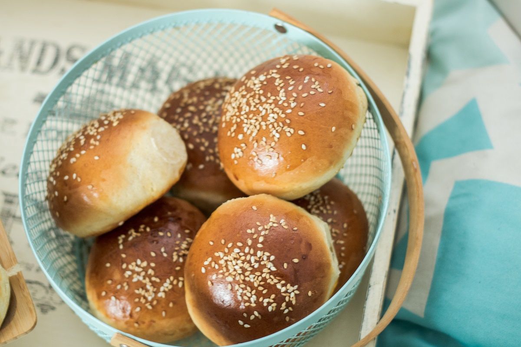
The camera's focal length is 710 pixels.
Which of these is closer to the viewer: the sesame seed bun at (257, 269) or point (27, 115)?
The sesame seed bun at (257, 269)
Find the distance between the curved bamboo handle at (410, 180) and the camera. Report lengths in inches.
17.6 inches
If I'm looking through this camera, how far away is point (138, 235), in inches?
17.8 inches
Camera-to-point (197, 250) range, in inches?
16.7 inches
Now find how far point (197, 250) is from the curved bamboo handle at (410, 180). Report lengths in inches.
5.5 inches
